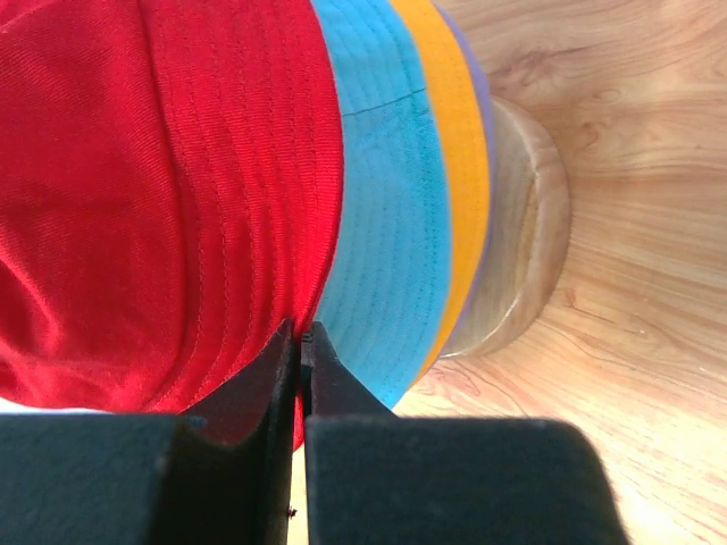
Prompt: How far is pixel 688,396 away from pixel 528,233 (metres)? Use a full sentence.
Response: Between pixel 688,396 and pixel 528,233, the distance is 0.097 metres.

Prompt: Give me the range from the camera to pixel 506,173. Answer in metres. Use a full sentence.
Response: The camera is separated from pixel 506,173 by 0.258 metres.

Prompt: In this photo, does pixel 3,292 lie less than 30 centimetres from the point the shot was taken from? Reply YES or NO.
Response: YES

